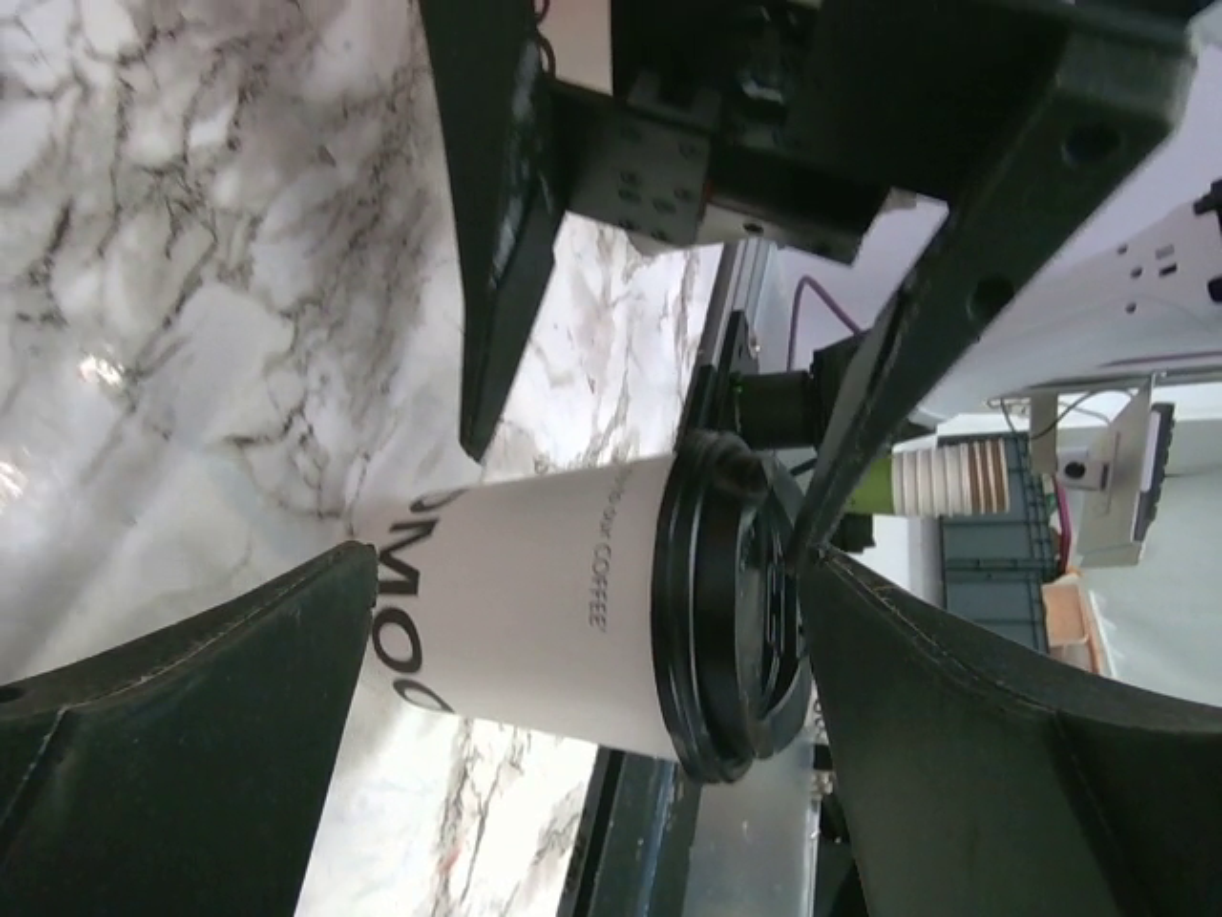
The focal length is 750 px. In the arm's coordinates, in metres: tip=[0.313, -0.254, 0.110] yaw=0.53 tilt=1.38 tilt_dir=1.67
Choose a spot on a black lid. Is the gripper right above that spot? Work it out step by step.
Black lid: at (732, 669)
Spot straight below the gripper: (251, 578)
Error right in the picture ≈ 0.028 m
Error up in the picture ≈ -0.021 m
Picture right, in the arm's axes = (cos(yaw), sin(yaw)) = (cos(0.53), sin(0.53)) = (0.863, 0.506)
Picture up, in the arm's axes = (-sin(yaw), cos(yaw)) = (-0.506, 0.863)
Move = error right × picture right + error up × picture up = 0.028 × (0.863, 0.506) + (-0.021) × (-0.506, 0.863) = (0.035, -0.004) m
Target = tip + move = (0.313, -0.254) + (0.035, -0.004) = (0.348, -0.258) m
Length of the move = √(0.035² + (-0.004)²) = 0.035 m
Lined up (within 0.02 m)? 0.035 ≥ 0.02, so no
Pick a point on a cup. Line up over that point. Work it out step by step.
Cup: at (608, 606)
Spot straight below the gripper: (251, 578)
Error right in the picture ≈ 0.022 m
Error up in the picture ≈ -0.008 m
Picture right, in the arm's axes = (cos(yaw), sin(yaw)) = (cos(0.53), sin(0.53)) = (0.863, 0.506)
Picture up, in the arm's axes = (-sin(yaw), cos(yaw)) = (-0.506, 0.863)
Move = error right × picture right + error up × picture up = 0.022 × (0.863, 0.506) + (-0.008) × (-0.506, 0.863) = (0.023, 0.004) m
Target = tip + move = (0.313, -0.254) + (0.023, 0.004) = (0.336, -0.250) m
Length of the move = √(0.023² + 0.004²) = 0.023 m
Lined up to begin with (within 0.02 m)? 0.023 ≥ 0.02, so no
